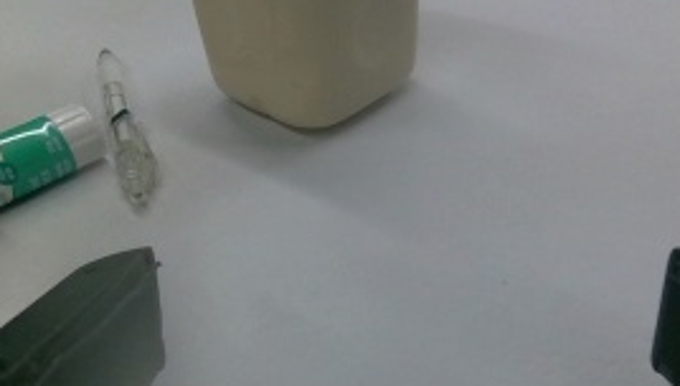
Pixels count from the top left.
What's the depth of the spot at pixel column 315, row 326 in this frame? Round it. about 16 centimetres
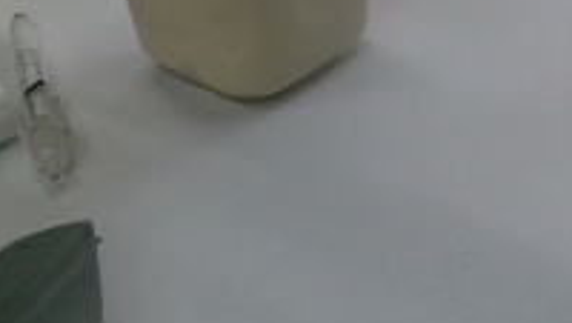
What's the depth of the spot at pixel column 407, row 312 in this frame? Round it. about 16 centimetres
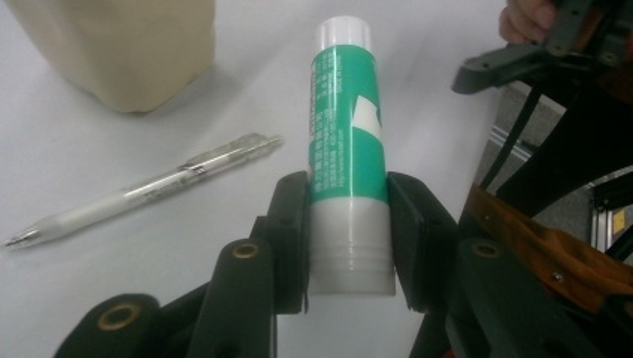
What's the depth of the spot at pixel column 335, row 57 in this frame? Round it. about 10 centimetres
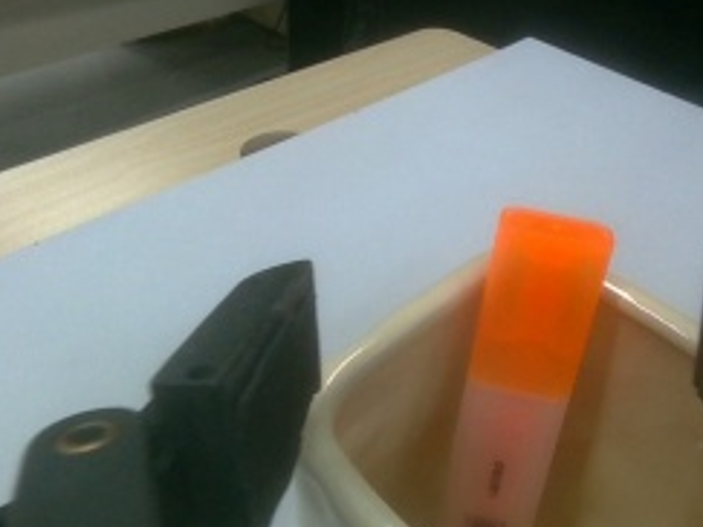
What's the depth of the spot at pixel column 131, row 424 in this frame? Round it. about 7 centimetres
